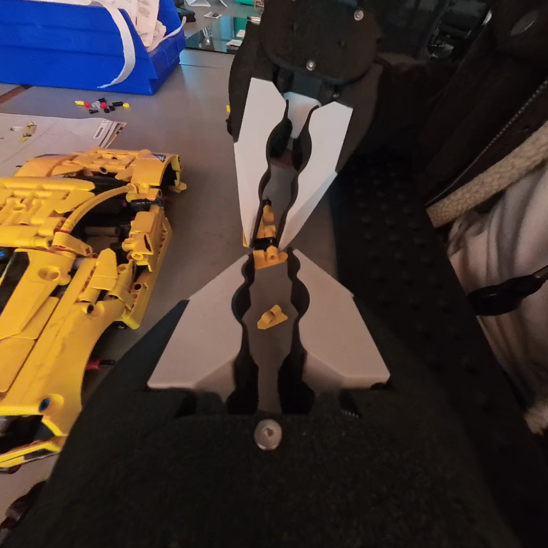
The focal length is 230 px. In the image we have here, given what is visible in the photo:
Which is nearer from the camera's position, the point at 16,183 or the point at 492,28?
the point at 16,183

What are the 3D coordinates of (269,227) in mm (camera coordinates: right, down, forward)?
(-3, -33, 163)

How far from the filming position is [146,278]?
0.597 feet

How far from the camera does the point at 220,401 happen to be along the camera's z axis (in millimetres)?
59

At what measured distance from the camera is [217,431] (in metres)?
0.050

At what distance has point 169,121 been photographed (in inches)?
13.95

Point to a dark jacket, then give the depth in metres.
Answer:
(474,118), 0.221 metres

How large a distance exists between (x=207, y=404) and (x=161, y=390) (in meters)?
0.014

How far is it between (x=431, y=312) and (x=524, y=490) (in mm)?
98

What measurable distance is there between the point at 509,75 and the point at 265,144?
0.227m

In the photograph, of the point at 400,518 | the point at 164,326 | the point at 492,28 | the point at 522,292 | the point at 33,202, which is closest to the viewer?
the point at 400,518

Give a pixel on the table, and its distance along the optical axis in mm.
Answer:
[192,124], 354 mm

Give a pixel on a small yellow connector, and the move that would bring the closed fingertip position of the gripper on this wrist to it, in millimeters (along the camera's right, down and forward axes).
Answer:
(268, 258), offset (-3, 5, -9)

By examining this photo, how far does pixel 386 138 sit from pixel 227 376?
0.345 metres

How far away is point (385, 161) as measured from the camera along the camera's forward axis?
291mm

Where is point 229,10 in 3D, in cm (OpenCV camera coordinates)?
(-16.8, -99.8, 87.1)

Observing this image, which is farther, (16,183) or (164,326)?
(16,183)

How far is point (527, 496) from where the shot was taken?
0.378 feet

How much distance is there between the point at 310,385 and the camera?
73 millimetres

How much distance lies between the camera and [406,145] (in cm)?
30.3
